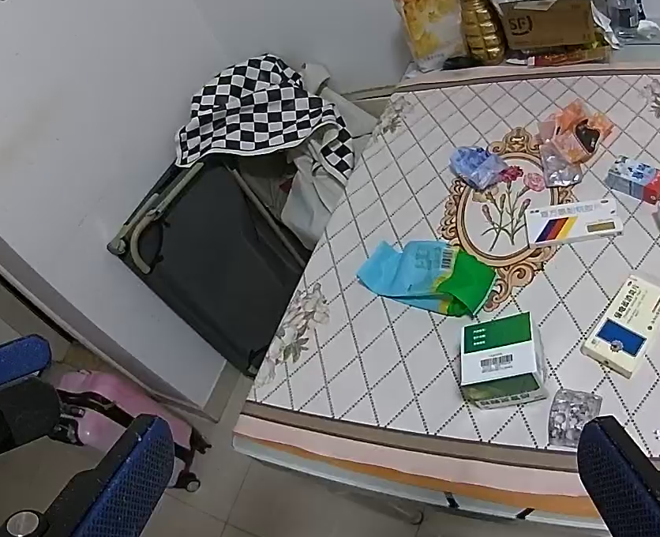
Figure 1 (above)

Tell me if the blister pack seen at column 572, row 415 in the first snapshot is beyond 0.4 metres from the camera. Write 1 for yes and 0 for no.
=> 1
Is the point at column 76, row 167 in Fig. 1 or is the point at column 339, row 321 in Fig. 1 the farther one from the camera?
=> Out of the point at column 76, row 167 in Fig. 1 and the point at column 339, row 321 in Fig. 1, the one further from the camera is the point at column 76, row 167 in Fig. 1.
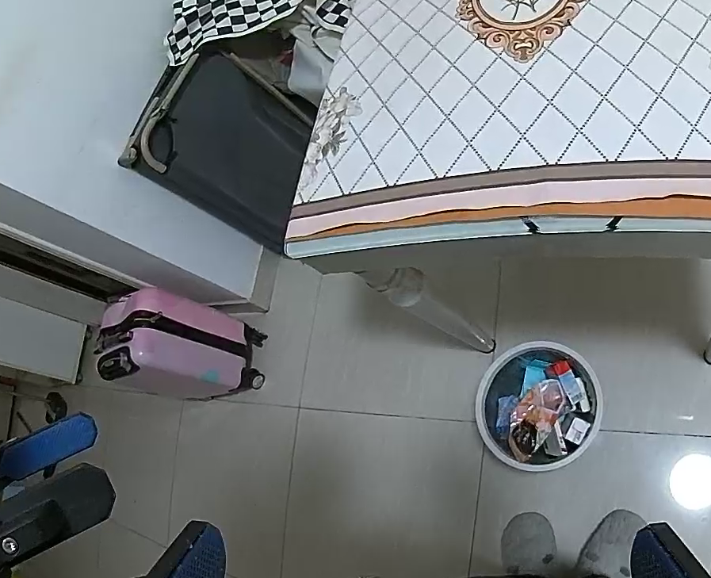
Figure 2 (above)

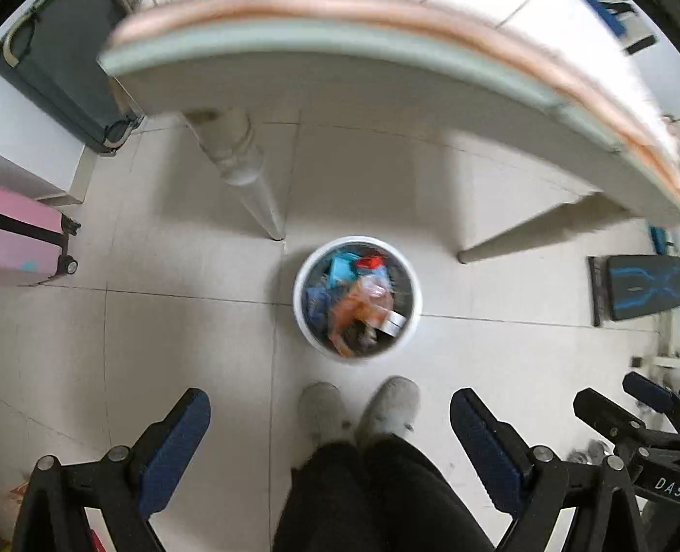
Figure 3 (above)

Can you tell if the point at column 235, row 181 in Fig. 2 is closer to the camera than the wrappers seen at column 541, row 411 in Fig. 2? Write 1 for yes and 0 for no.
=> 0
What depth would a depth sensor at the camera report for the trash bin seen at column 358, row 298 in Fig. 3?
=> The distance between the lens and the trash bin seen at column 358, row 298 in Fig. 3 is 0.539 metres.
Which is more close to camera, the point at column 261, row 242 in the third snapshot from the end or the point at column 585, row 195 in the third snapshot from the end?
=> Comparing the point at column 261, row 242 in the third snapshot from the end with the point at column 585, row 195 in the third snapshot from the end, the nearer to the camera is the point at column 585, row 195 in the third snapshot from the end.
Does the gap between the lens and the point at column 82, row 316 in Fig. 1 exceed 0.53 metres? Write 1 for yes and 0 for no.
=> 1
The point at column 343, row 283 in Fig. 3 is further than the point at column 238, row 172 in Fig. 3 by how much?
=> How much farther the point at column 343, row 283 in Fig. 3 is than the point at column 238, row 172 in Fig. 3 from the camera: 0.266 metres.
